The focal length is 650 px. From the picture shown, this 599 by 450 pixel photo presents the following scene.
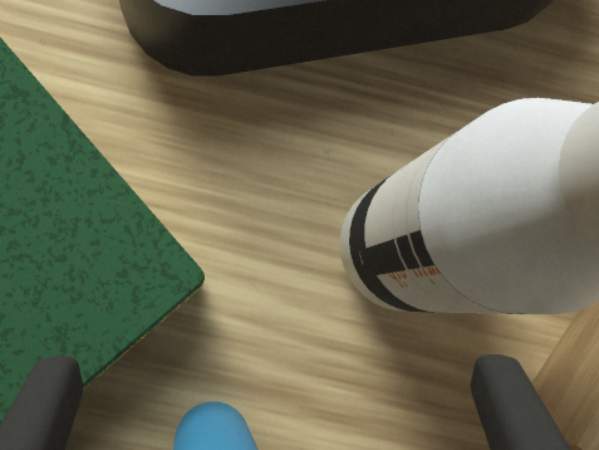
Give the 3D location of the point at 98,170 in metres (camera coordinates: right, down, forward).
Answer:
(-0.060, -0.016, 0.194)

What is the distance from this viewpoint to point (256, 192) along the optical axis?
238 millimetres

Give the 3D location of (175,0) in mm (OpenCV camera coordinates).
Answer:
(-36, -65, 190)

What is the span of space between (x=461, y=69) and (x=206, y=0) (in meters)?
0.112

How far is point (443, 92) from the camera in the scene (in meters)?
0.255

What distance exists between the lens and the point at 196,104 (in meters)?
0.239

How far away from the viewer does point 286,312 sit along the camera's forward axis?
9.24 inches

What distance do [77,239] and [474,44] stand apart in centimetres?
16.8

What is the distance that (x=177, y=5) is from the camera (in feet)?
0.622

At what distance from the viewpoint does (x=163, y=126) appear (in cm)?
23.6

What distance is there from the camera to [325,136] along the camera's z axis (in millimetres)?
245

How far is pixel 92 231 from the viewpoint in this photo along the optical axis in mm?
192

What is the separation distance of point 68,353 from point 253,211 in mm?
83

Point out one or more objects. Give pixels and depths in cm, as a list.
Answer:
- sponge (8, 219): 18.8 cm
- bottle (524, 209): 12.5 cm
